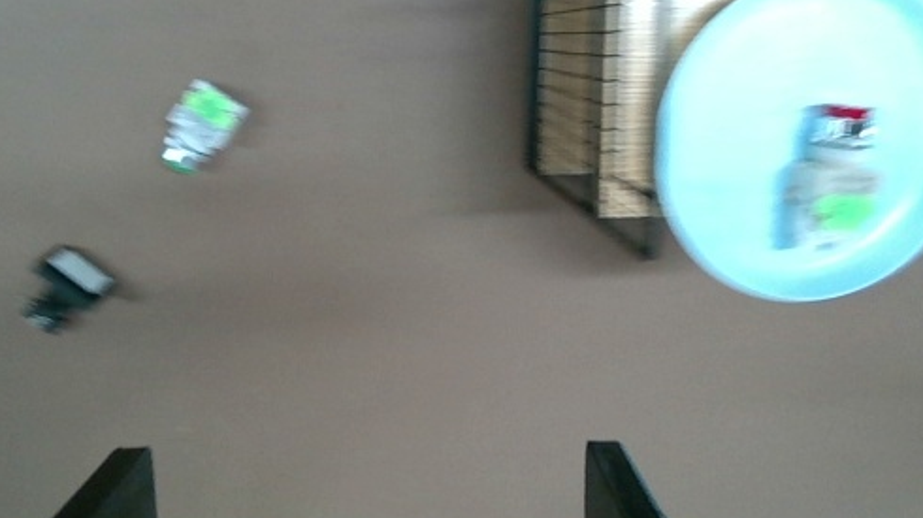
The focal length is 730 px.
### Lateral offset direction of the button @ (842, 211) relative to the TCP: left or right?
right

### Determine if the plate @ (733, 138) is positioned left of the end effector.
nope

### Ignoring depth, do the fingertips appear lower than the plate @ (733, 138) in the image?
yep

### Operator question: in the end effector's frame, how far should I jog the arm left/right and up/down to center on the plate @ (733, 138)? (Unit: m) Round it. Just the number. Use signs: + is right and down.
(0.19, -0.07)

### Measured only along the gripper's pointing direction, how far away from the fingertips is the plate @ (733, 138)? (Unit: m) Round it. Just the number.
0.25

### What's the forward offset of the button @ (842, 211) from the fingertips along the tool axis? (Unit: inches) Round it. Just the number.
10

